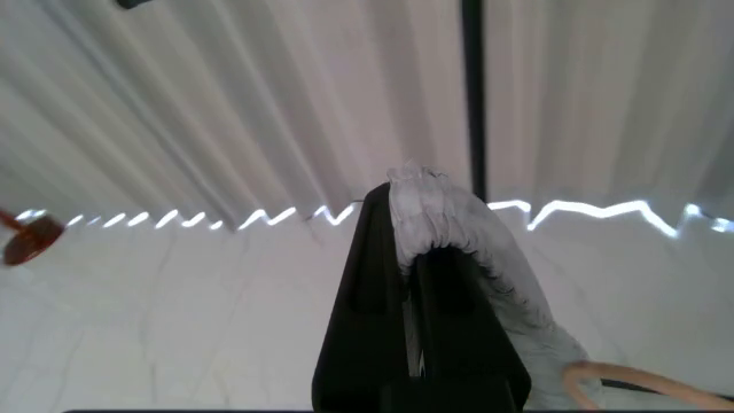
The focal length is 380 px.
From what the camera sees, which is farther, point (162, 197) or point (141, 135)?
point (162, 197)

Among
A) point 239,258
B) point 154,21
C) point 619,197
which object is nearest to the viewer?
point 154,21

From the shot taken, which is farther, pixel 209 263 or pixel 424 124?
pixel 209 263

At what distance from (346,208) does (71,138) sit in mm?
1211

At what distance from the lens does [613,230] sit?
1.278 m

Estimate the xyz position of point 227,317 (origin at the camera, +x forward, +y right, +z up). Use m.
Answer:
(1.468, -0.547, -0.433)

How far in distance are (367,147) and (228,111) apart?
508 millimetres

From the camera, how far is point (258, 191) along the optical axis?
5.392 feet

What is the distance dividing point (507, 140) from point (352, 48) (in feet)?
1.899

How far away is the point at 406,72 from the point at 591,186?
760mm

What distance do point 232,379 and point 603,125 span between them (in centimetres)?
146.1

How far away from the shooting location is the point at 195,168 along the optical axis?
1.549 meters

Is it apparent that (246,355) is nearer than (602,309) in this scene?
No

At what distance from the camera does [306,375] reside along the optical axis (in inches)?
47.31

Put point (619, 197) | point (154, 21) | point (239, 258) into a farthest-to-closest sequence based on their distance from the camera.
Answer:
point (239, 258), point (619, 197), point (154, 21)

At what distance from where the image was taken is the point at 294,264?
1.555 m

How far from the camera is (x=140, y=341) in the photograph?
1.498m

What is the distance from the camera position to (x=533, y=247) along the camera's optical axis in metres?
1.318

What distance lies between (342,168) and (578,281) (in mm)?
924

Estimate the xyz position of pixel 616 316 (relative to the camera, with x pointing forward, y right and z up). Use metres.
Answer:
(1.102, 0.746, -0.323)

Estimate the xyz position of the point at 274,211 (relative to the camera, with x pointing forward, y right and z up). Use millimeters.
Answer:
(1733, -424, -18)

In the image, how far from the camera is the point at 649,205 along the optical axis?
4.141ft

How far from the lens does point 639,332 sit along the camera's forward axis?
3.475ft
